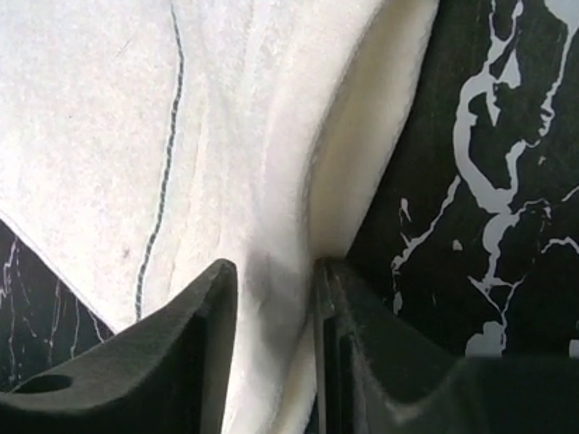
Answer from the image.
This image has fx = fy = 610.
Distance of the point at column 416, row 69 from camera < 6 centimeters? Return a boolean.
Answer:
false
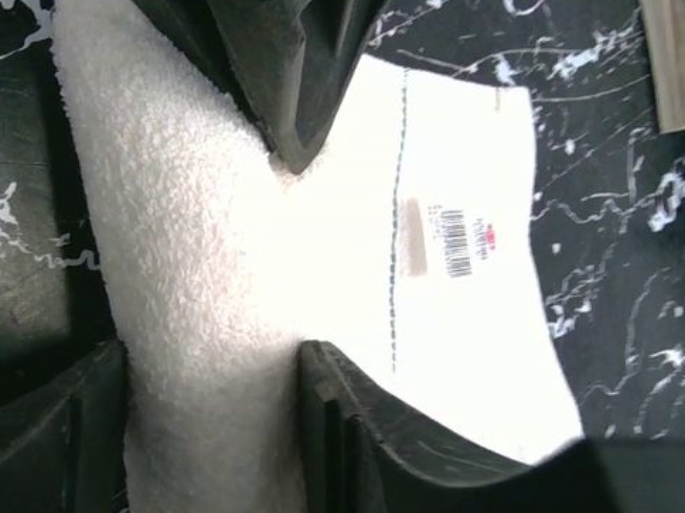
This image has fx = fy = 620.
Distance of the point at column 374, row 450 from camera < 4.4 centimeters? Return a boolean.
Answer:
false
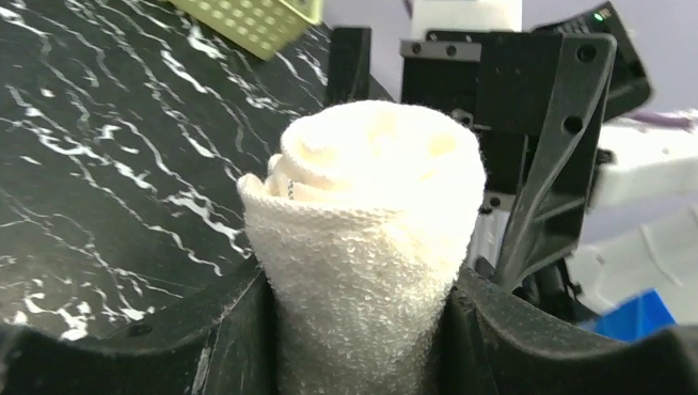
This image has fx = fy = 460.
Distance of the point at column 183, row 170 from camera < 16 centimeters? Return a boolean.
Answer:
false
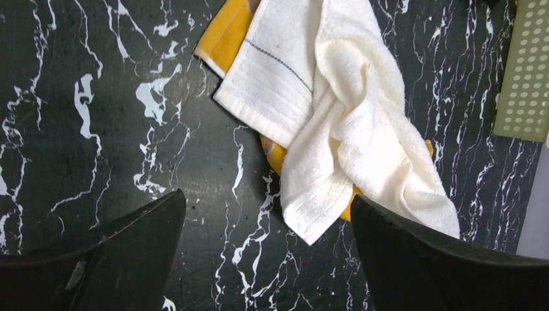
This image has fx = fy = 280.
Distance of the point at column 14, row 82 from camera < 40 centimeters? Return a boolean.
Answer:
true
